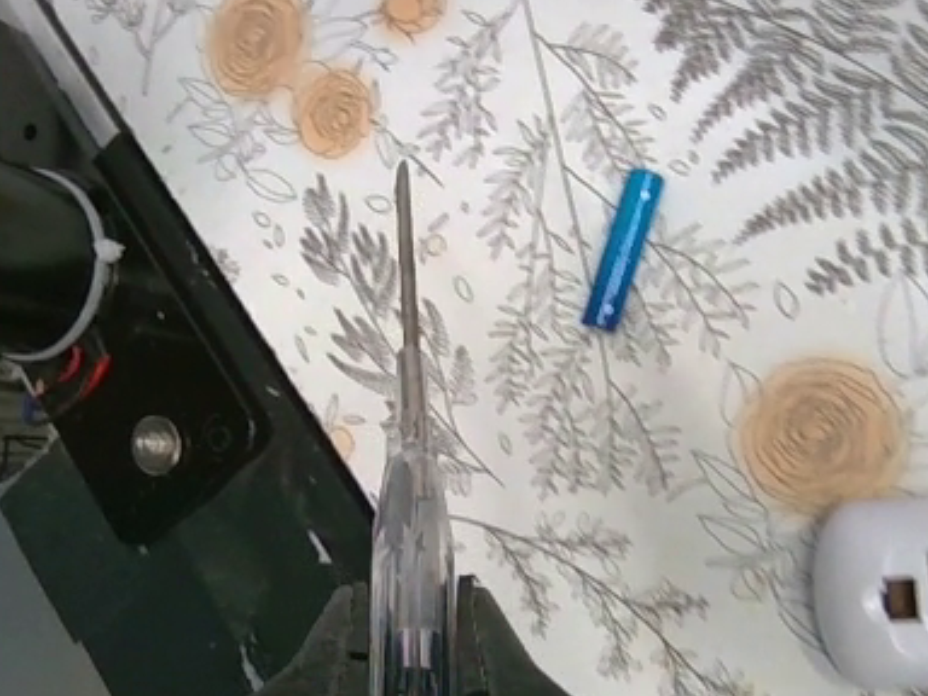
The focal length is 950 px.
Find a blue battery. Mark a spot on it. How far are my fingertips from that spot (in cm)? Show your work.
Where the fingertips would meet: at (419, 611), depth ≈ 14.9 cm
Blue battery: at (646, 187), depth ≈ 25.1 cm
Forward = object depth − fingertip depth = 25.1 − 14.9 = 10.2 cm
Right of the fingertips ≈ 5.9 cm
Down from the fingertips ≈ -9.9 cm
Straight-line distance = √(forward² + right² + down²) = √(10.2² + 5.9² + (-9.9)²) = 15.4 cm
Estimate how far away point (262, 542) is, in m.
0.312
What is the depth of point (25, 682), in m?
0.354
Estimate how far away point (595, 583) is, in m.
0.264
